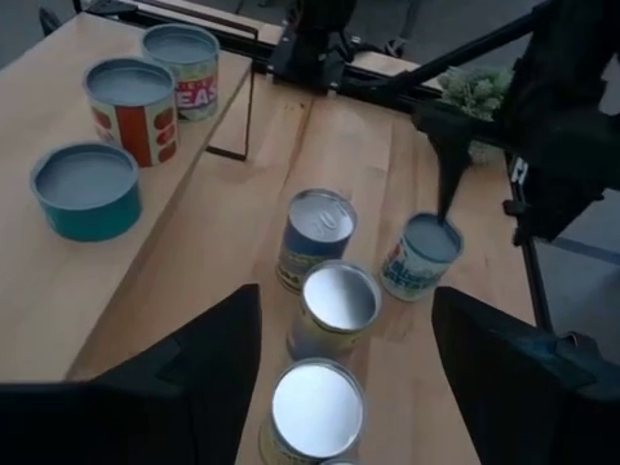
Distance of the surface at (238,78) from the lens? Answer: Approx. 434 millimeters.
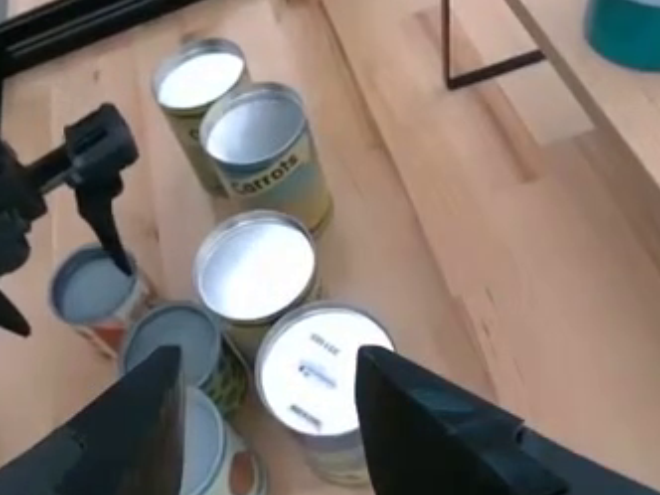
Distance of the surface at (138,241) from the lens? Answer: Approx. 487 millimeters.
